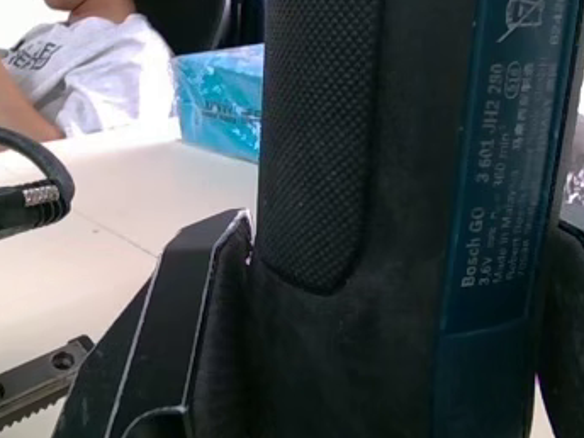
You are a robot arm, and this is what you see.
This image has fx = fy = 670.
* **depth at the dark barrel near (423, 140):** 2.5 in.
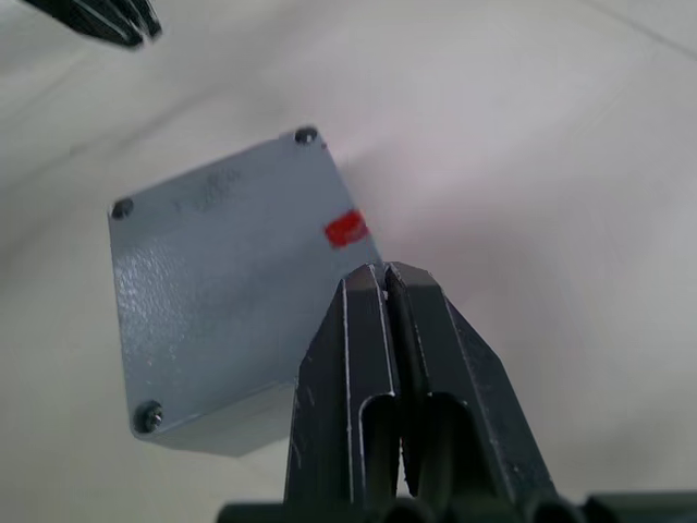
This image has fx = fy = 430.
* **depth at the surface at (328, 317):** 3.2 in.
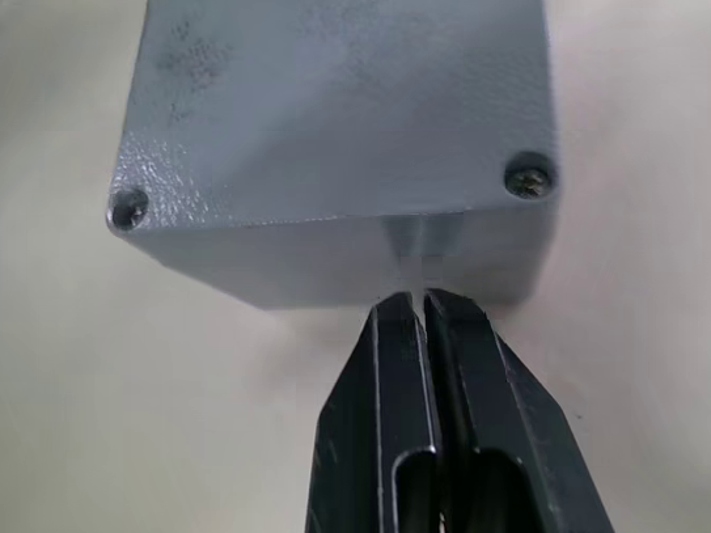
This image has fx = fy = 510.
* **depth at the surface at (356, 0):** 3.5 in.
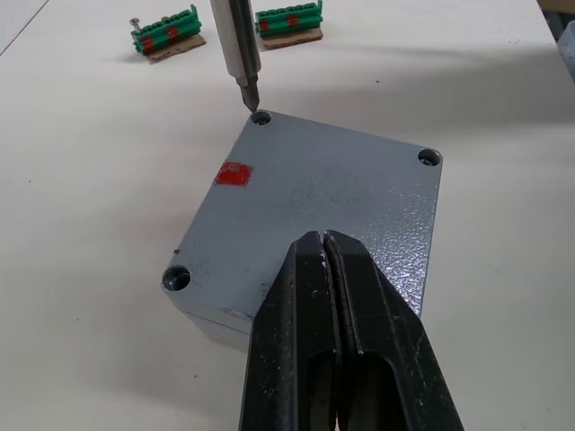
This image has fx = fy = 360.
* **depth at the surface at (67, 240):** 6.7 in.
